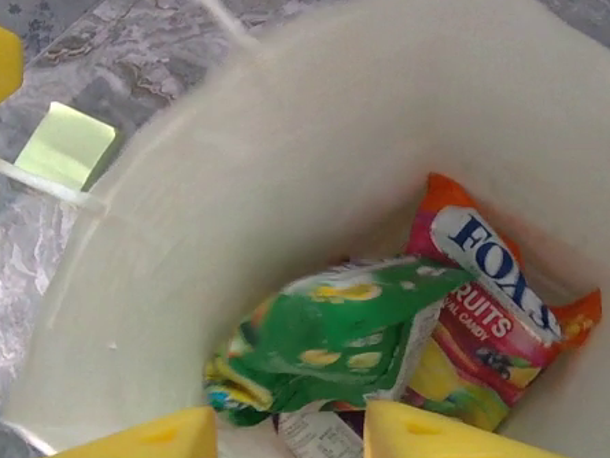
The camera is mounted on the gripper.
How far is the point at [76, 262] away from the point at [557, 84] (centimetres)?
16.4 centimeters
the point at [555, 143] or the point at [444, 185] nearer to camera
The point at [555, 143]
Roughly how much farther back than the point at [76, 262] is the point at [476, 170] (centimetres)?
11.1 centimeters
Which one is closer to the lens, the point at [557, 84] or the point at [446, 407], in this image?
The point at [557, 84]
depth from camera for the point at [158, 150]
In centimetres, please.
17.7 centimeters
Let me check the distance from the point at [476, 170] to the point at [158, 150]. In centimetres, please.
16.3 centimeters
